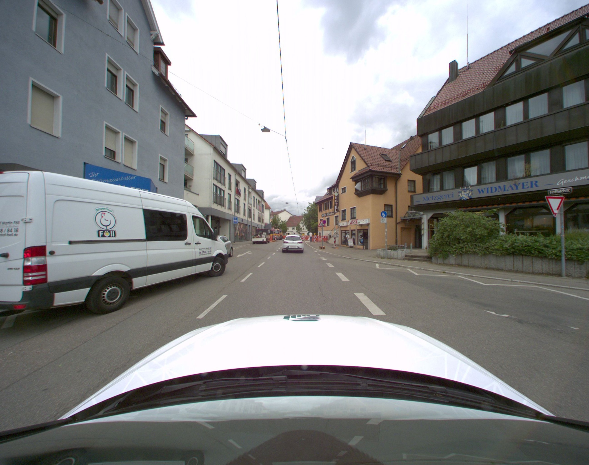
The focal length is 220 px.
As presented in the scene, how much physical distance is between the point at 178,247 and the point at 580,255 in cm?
1308

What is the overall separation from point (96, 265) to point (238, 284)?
3.40 m

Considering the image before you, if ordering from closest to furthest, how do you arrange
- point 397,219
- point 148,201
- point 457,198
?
point 148,201, point 457,198, point 397,219

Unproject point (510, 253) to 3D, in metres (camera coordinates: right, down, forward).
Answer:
(8.68, 0.92, 9.03)

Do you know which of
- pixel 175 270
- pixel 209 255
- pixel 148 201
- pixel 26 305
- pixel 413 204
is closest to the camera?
pixel 26 305

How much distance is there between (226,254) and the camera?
27.6 ft

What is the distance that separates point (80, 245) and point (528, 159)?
18.0m

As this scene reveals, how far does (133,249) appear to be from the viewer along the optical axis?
482 cm

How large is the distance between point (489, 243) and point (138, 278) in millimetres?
12706

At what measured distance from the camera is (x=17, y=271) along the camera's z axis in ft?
11.0

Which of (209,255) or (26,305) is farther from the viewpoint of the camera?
(209,255)

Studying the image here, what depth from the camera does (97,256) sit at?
4.14 metres

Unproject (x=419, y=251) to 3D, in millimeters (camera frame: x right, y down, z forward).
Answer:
(7648, 1286, 13946)

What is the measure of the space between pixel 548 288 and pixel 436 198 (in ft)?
29.7

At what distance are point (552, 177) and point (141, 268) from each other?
16694mm

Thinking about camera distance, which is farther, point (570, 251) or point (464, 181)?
point (464, 181)

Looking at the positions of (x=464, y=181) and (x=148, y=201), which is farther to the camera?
(x=464, y=181)

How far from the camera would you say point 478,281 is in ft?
23.9

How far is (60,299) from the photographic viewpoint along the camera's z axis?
3.63m

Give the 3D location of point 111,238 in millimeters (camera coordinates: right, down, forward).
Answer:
(-3763, 149, 4426)

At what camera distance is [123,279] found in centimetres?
466

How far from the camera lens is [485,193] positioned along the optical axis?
12.3m

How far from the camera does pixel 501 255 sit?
932 centimetres
